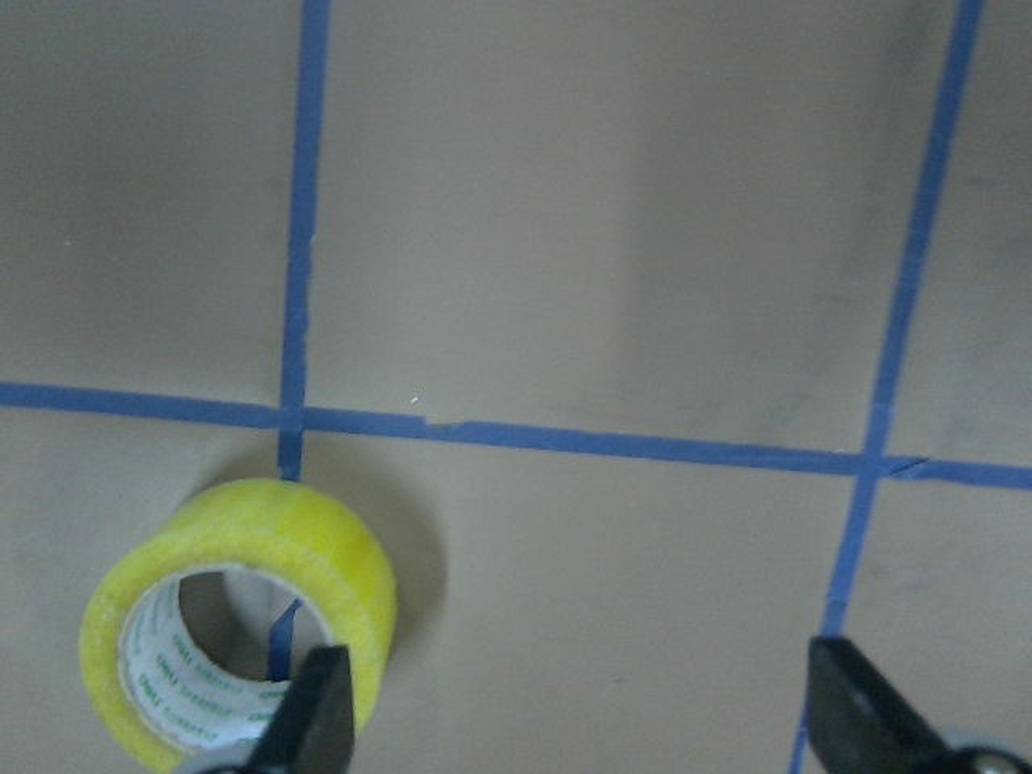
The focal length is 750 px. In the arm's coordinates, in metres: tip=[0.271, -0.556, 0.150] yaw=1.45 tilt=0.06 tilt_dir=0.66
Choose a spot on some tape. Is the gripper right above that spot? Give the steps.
Tape: at (170, 705)
Where the gripper would land: (536, 474)
Offset right in the picture ≈ -0.148 m
Offset up in the picture ≈ -0.081 m
Picture right, in the arm's axes = (cos(yaw), sin(yaw)) = (cos(1.45), sin(1.45)) = (0.121, 0.993)
Picture up, in the arm's axes = (-sin(yaw), cos(yaw)) = (-0.993, 0.121)
Move = offset right × picture right + offset up × picture up = -0.148 × (0.121, 0.993) + (-0.081) × (-0.993, 0.121) = (0.063, -0.157) m
Target = tip + move = (0.271, -0.556) + (0.063, -0.157) = (0.334, -0.713) m
Length of the move = √(0.063² + (-0.157)²) = 0.169 m
Lined up (within 0.02 m)? 0.169 ≥ 0.02, so no
